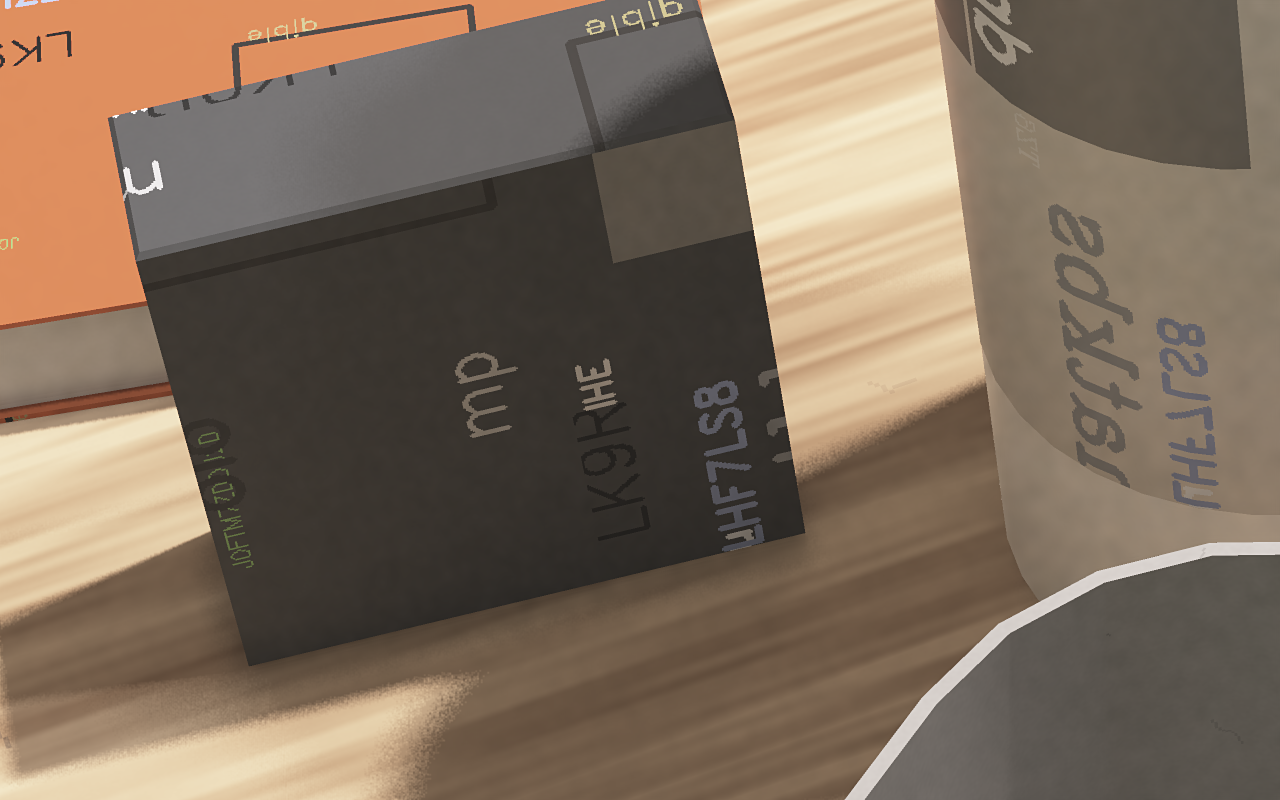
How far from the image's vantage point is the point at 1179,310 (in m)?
0.735

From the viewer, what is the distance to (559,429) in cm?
79.8

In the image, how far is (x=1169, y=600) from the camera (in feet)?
2.280

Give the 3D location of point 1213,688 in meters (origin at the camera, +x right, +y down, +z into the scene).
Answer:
(0.071, 0.036, 0.708)

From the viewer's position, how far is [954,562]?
81.5 cm

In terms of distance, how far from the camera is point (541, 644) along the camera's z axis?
81.5 centimetres

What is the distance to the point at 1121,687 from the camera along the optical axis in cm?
70.4

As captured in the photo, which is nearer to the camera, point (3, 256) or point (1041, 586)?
point (1041, 586)

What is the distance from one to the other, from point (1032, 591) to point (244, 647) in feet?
0.368

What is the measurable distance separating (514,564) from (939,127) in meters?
0.111

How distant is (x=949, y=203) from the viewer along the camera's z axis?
86.6 centimetres

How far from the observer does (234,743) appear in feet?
2.656

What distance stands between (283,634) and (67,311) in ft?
0.215

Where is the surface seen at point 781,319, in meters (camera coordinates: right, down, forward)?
(0.021, -0.012, 0.854)

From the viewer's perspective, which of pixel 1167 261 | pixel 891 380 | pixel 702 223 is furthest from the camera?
pixel 891 380

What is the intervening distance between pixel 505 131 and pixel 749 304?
0.045 m

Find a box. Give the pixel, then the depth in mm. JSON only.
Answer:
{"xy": [463, 321], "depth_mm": 780}

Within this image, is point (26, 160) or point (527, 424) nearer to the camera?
point (527, 424)
